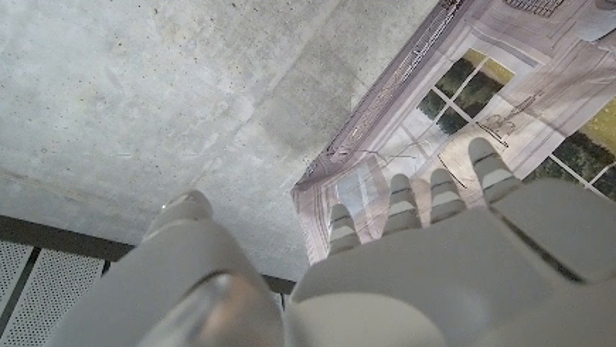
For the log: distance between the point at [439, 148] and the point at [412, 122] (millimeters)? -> 137
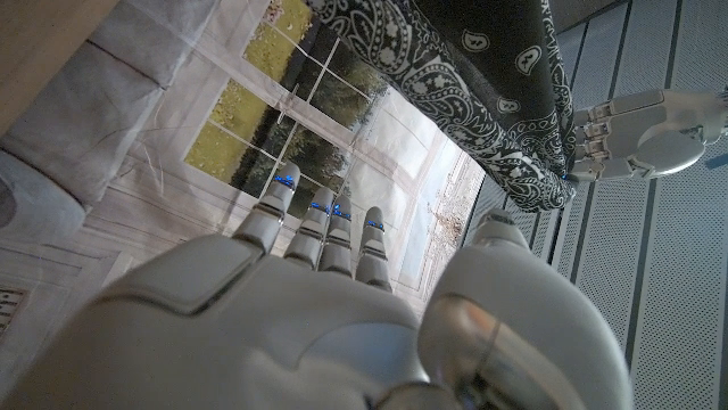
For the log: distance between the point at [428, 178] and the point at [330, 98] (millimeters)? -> 291
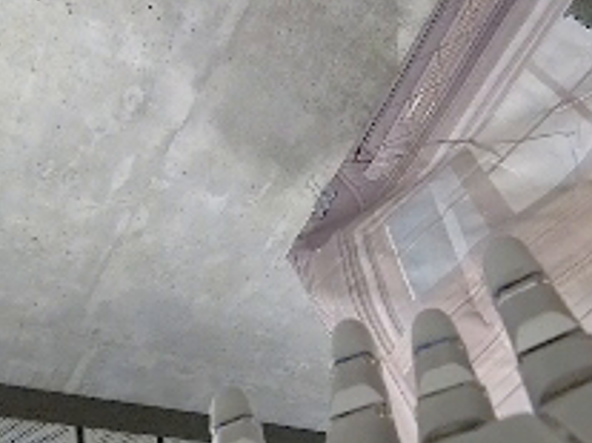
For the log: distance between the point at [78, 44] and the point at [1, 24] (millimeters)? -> 103
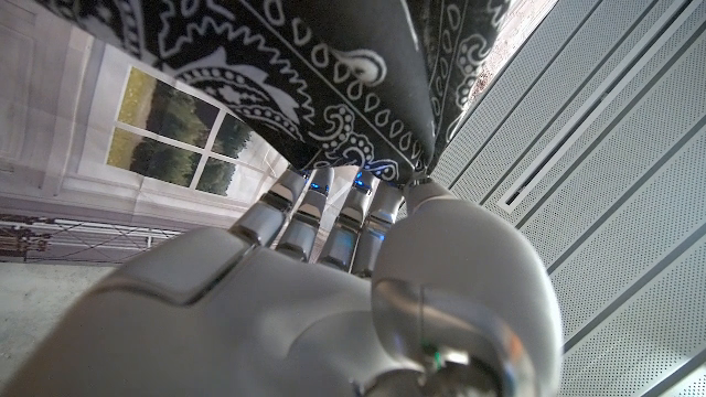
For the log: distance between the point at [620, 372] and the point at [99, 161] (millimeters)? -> 1492
